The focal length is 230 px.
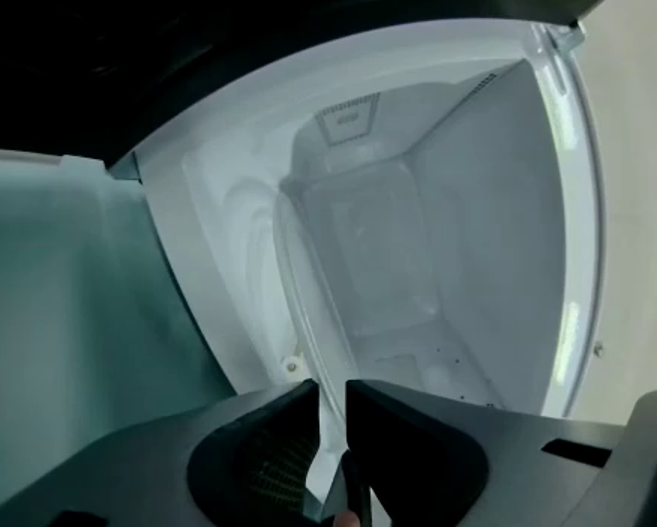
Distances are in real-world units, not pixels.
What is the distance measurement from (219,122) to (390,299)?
35.2 centimetres

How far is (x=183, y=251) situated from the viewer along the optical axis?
10.5cm

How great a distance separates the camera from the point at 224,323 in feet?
0.376

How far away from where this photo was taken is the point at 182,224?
0.102m

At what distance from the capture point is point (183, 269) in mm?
107

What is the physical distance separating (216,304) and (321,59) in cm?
12.3

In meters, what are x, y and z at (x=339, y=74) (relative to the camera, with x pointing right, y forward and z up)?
(0.005, 0.079, 0.079)

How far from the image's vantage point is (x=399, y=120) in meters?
0.194

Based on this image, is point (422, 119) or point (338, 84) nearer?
point (338, 84)

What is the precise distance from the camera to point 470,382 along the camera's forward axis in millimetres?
222

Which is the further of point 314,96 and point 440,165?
point 440,165

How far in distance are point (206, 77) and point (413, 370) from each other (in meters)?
0.345

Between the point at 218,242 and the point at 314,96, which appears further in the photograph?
the point at 218,242

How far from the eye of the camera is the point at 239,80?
0.240 ft

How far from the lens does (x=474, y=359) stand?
0.818ft

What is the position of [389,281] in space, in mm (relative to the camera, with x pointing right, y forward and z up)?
(102, 371, -30)

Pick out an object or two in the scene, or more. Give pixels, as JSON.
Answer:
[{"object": "glass turntable plate", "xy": [300, 292]}]

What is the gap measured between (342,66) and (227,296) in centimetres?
11.9
